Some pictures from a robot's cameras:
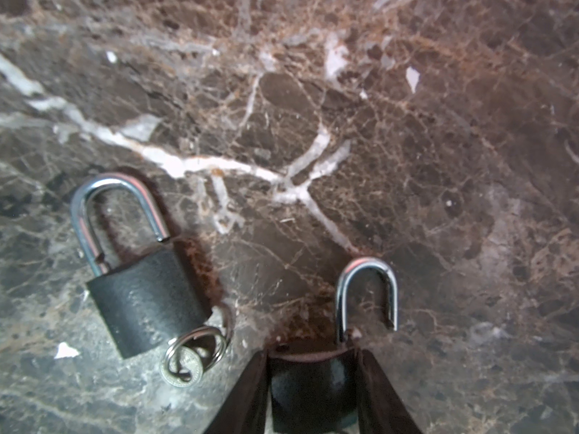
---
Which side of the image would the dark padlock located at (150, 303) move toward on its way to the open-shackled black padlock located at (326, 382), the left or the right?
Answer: right
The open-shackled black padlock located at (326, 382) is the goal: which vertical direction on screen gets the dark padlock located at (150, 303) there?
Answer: down
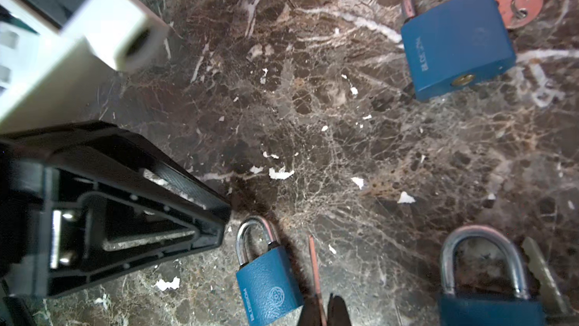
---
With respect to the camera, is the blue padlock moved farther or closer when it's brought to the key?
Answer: closer
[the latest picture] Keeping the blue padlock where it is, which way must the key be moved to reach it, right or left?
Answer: left
